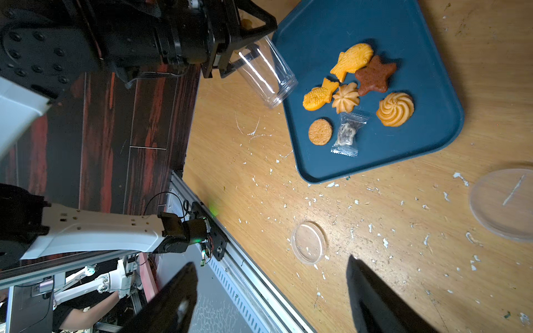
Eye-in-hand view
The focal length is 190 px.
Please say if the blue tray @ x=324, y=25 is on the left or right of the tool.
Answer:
right
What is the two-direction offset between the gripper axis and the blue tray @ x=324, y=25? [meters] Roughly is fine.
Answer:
right by 0.09 meters, then up by 0.14 meters
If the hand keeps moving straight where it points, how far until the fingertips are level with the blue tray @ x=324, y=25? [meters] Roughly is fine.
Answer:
about 0.32 meters
